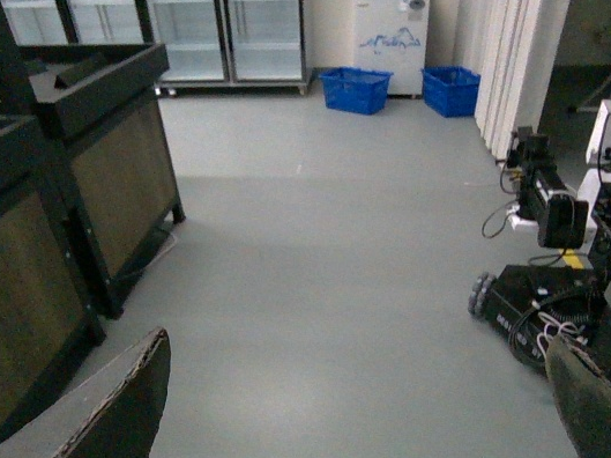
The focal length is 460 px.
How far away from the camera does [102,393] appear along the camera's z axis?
3.02 inches

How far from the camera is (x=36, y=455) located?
0.211ft

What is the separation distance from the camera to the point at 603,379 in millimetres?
79

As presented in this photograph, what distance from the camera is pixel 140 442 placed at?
86 millimetres

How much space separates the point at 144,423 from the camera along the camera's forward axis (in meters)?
0.087

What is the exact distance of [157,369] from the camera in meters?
0.092

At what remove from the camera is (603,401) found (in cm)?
7.9

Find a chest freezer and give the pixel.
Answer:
(392, 16)
